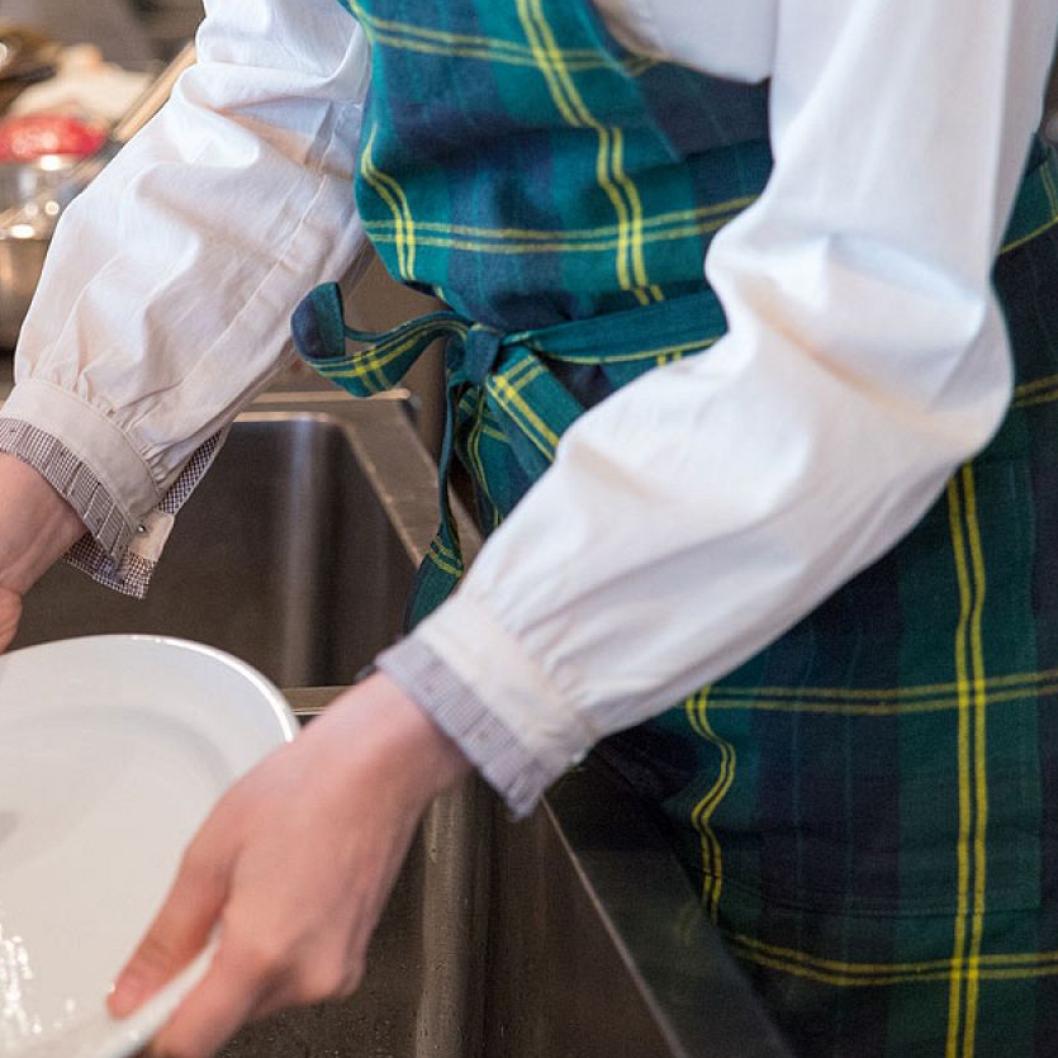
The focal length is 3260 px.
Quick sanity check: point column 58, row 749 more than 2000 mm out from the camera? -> nope
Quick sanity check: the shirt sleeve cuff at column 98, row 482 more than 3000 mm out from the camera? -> nope
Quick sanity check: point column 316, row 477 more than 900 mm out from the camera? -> yep
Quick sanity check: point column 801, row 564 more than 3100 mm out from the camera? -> nope
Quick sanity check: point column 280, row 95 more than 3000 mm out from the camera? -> nope
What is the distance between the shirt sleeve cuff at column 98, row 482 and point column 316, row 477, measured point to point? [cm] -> Approximately 51.0 cm.
